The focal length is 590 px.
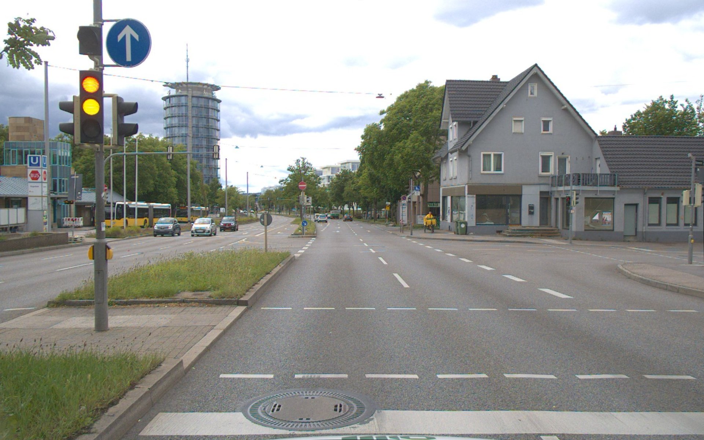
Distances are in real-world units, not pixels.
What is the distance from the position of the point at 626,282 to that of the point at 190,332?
11353 millimetres

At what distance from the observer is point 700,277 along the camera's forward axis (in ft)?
48.0

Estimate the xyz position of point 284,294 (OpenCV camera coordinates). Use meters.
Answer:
(-1.41, 1.44, 11.43)

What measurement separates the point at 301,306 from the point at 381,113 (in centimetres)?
5648

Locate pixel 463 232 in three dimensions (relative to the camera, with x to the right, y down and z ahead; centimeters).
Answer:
(783, 112, 4388)

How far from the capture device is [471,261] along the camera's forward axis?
2056 centimetres

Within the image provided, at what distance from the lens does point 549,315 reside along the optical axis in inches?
372

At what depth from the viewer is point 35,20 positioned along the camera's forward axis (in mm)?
3461

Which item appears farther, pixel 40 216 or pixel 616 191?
pixel 616 191

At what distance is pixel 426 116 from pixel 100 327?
54.7 meters

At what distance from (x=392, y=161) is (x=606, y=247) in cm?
2917

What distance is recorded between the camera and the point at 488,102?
47699mm

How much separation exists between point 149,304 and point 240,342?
312 cm

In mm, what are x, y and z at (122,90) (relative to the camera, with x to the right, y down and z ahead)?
(-3006, -1536, 7559)

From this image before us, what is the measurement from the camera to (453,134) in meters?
49.0

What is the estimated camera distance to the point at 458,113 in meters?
46.9

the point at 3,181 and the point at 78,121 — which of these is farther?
the point at 3,181

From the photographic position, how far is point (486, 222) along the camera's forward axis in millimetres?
44118

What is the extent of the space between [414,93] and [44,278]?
169 ft

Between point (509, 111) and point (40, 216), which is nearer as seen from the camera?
point (40, 216)

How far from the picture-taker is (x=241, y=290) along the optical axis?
1022cm

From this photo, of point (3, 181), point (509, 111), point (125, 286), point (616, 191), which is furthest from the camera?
point (3, 181)

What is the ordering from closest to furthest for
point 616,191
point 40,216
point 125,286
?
point 125,286 < point 40,216 < point 616,191
